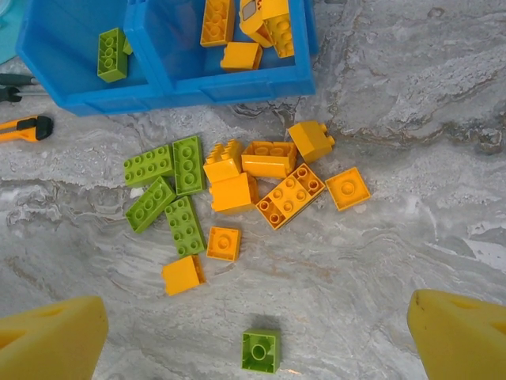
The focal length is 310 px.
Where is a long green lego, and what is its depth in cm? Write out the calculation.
Pixel: (145, 168)
Opposite edges: (144, 152), (153, 180)
Span in pixels = √((153 - 144)² + (180 - 152)²) = 29 px
Actual span ≈ 3.4 cm
Distance = focal length · actual span / span in pixels = 310 · 3.4 / 29 = 36.3 cm
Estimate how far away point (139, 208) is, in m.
0.359
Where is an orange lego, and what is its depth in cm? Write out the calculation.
Pixel: (303, 186)
Opposite edges: (266, 218), (315, 175)
Span in pixels = √((315 - 266)² + (218 - 175)²) = 65 px
Actual span ≈ 6.4 cm
Distance = focal length · actual span / span in pixels = 310 · 6.4 / 65 = 30.5 cm
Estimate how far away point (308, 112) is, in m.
0.326
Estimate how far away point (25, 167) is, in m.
0.448
